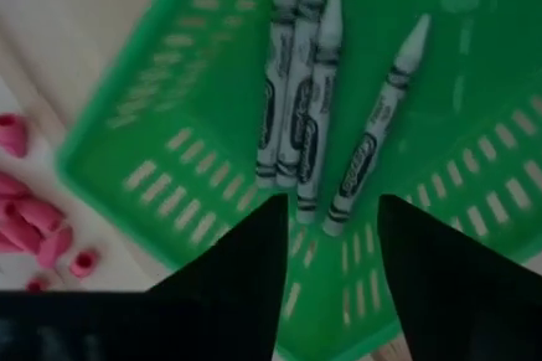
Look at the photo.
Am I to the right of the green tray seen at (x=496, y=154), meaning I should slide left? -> no
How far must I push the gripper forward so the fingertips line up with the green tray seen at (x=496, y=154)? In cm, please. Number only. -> 3.4
